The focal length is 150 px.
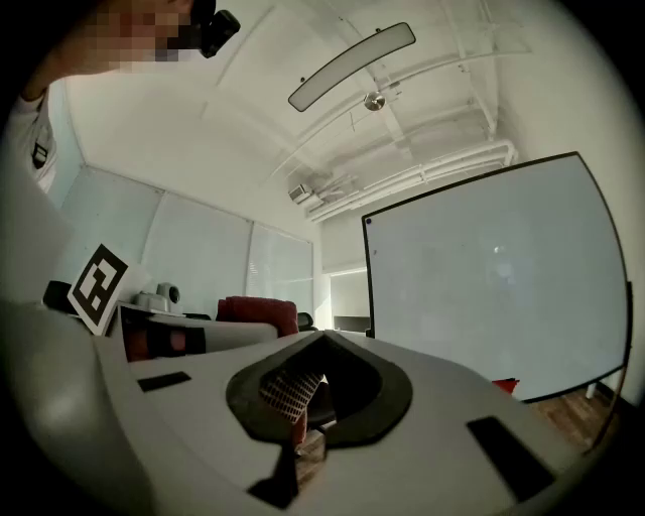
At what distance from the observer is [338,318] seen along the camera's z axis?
2.36 meters

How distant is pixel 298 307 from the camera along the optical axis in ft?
7.70

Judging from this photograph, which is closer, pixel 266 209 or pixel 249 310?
pixel 249 310

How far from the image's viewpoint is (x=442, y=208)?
0.52 metres

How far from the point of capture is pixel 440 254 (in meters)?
0.51

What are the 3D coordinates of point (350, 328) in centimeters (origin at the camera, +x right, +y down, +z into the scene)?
(41.1, 112.0, 219.6)

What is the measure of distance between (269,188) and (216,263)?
4.913ft

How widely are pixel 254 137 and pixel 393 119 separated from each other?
215.4cm

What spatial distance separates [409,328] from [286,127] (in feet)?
9.27

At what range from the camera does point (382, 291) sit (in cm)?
64.3

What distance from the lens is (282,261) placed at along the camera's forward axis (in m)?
2.31

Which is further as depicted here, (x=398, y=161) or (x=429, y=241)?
(x=398, y=161)

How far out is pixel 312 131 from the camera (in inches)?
79.67

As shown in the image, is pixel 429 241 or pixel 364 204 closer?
pixel 429 241

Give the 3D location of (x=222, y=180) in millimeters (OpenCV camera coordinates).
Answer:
(-1397, -1027, 1762)

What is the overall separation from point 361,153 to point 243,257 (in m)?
2.61

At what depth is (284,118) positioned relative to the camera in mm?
1774

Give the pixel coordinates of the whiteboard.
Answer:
(494, 272)
